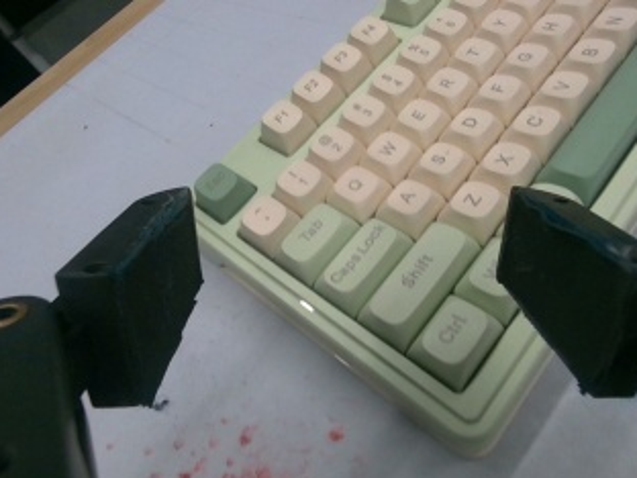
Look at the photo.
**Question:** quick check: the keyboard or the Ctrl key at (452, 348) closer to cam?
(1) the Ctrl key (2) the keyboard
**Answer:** 1

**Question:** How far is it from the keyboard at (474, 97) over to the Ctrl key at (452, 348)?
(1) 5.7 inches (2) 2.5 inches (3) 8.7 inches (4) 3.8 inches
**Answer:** 4

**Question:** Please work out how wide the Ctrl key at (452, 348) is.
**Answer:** 0.6 inches.

